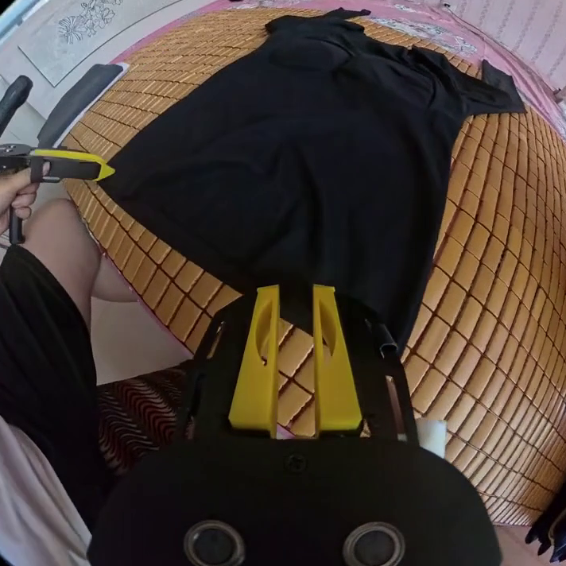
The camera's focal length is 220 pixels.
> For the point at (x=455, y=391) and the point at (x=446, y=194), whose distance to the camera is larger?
the point at (x=446, y=194)
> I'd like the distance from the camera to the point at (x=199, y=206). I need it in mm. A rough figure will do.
roughly 191 mm
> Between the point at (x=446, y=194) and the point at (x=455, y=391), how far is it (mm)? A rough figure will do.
roughly 184 mm
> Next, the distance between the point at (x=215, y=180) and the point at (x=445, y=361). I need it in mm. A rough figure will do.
roughly 259 mm
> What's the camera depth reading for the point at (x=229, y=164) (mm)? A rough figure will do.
roughly 194 mm
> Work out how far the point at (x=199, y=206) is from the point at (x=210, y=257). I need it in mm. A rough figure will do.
roughly 52 mm
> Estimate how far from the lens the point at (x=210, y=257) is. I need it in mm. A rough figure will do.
roughly 183 mm
